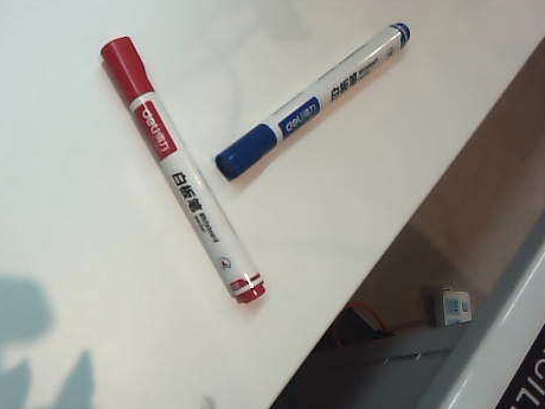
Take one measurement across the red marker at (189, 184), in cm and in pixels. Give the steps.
True size: about 14.3 cm
Edge pixels: (110, 41), (253, 300)
Size in pixels = sqrt((253 - 110)^2 + (300 - 41)^2) = 296 px
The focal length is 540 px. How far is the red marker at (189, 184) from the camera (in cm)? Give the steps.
Depth = focal length * true size / size in pixels = 540 * 14.3 / 296 = 26.1 cm
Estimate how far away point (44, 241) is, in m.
0.248
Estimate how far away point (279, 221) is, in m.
0.280
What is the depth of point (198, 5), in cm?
29.6
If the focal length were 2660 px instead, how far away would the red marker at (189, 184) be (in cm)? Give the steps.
Depth = focal length * true size / size in pixels = 2660 * 14.3 / 296 = 128.5 cm
